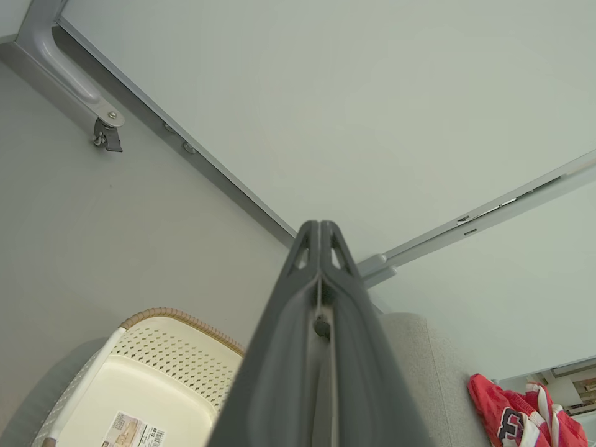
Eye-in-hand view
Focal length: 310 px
camera depth of point [214, 189] ... 83.4 cm
sensor-to-point [546, 290] distance ... 94.3 cm
distance from point [443, 383] to point [4, 158] ... 85.1 cm
